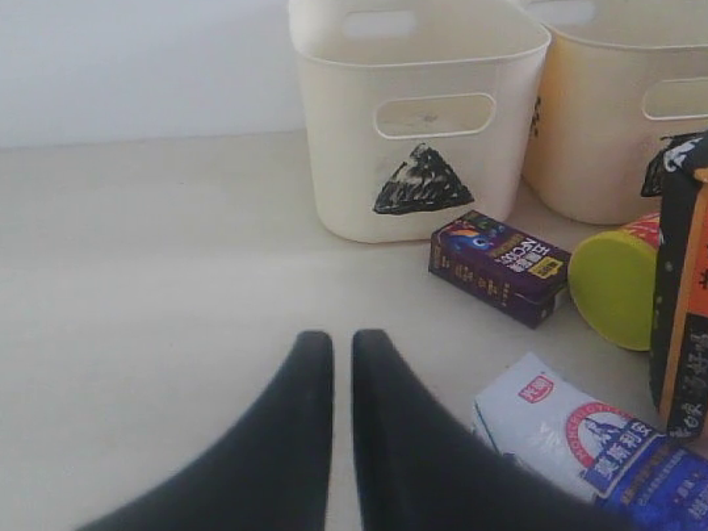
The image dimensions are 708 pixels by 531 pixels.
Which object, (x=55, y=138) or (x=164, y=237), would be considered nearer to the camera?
(x=164, y=237)

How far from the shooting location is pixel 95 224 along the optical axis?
52.1 cm

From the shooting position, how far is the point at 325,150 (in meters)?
0.446

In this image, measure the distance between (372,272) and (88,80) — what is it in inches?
14.28

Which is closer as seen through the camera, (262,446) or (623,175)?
(262,446)

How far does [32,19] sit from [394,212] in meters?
0.390

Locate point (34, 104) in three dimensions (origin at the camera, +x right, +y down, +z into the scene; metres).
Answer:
(-0.311, -0.157, 0.623)

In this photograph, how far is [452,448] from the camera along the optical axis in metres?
0.077

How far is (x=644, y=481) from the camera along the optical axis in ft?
0.831

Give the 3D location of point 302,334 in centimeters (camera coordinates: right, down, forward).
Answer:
(-3.1, 4.1, 39.1)

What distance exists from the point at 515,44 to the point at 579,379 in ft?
0.860

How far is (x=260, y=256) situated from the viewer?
477 millimetres

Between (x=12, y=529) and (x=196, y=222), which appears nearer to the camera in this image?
(x=12, y=529)

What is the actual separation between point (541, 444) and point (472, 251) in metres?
0.163

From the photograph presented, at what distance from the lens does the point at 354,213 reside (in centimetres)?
46.7

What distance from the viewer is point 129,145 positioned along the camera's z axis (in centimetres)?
64.8

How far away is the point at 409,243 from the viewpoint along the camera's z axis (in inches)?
19.15

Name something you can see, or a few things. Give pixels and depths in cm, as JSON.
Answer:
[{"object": "purple carton", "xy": [499, 267], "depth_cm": 40.3}]
